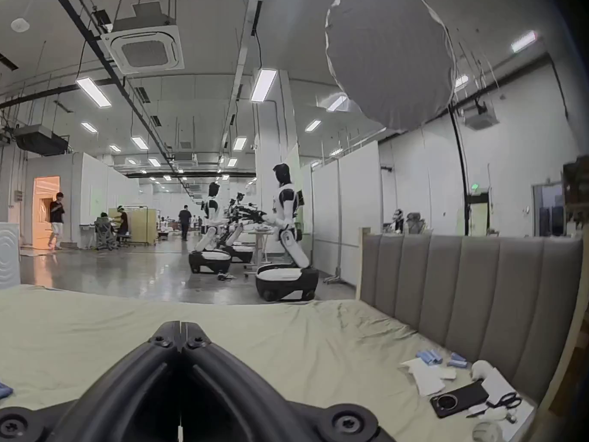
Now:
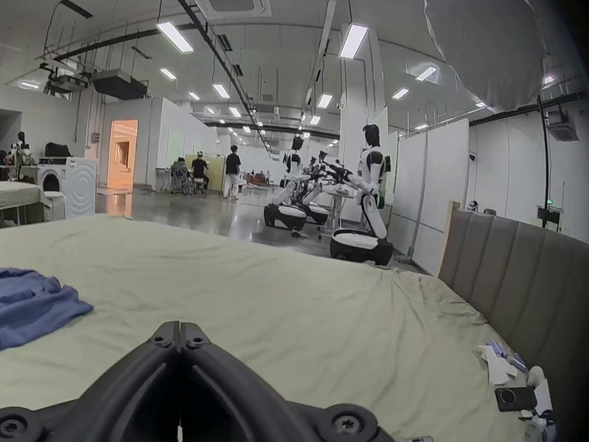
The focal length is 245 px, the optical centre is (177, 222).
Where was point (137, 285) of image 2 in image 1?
[52, 363]
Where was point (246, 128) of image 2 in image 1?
[167, 177]
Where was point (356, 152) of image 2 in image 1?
[272, 189]
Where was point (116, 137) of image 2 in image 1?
[39, 193]
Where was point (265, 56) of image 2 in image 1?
[181, 106]
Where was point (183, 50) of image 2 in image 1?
[101, 105]
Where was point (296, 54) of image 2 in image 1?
[211, 101]
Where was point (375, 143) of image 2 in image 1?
[286, 180]
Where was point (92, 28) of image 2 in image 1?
[16, 81]
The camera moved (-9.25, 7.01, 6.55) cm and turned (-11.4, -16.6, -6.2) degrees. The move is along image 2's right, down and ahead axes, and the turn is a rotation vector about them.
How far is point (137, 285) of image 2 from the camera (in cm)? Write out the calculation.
Match in image 1: (52, 363)
Lens distortion: too large to triangulate
Depth by eye ≈ 61.3 cm
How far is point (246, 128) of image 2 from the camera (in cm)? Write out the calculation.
Match in image 1: (167, 177)
Lens distortion: too large to triangulate
Depth by eye ≈ 797.9 cm
